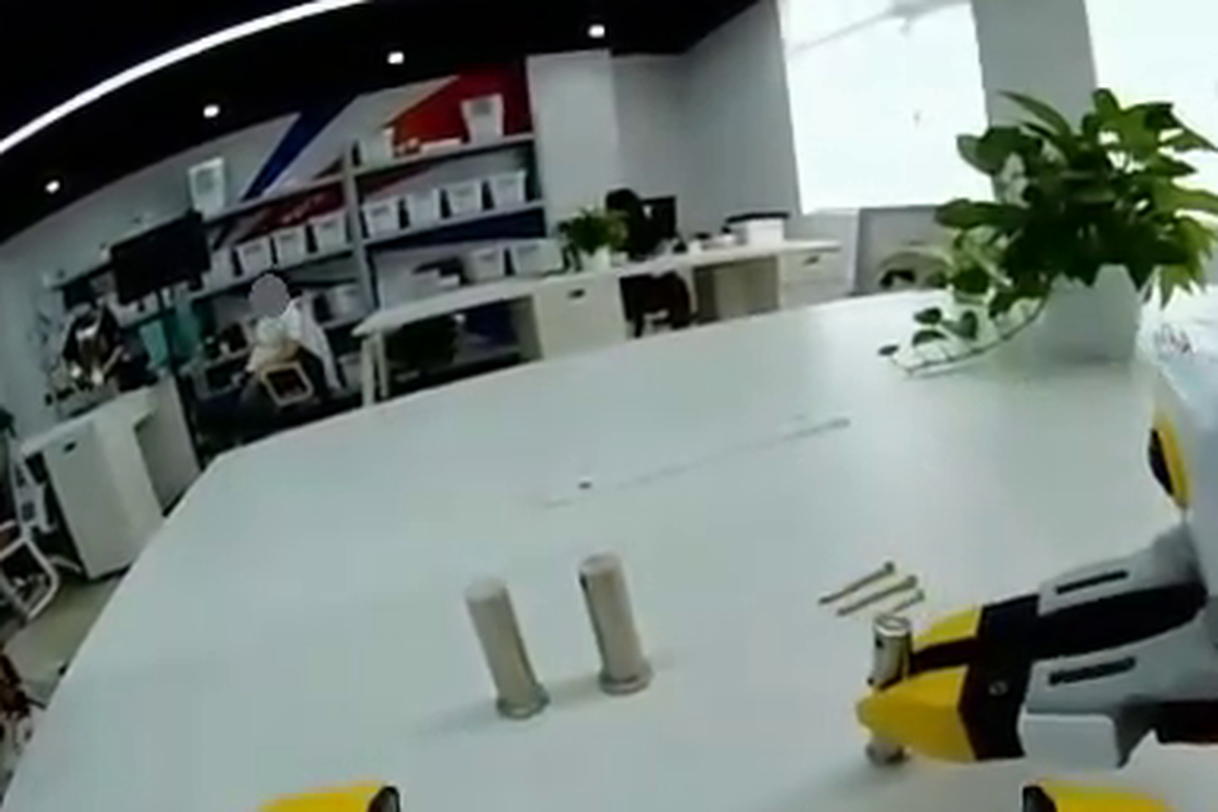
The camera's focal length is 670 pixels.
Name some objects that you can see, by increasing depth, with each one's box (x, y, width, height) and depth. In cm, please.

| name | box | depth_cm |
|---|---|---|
| black monitor | [110, 214, 98, 88] | 263.1 |
| white desk | [352, 239, 488, 167] | 280.1 |
| white cabinet | [516, 274, 110, 85] | 281.1 |
| green potted plant | [557, 208, 72, 63] | 322.8 |
| white storage bin | [362, 198, 41, 38] | 424.5 |
| white storage bin | [463, 94, 41, 51] | 437.8 |
| white storage bin | [488, 167, 41, 44] | 462.2 |

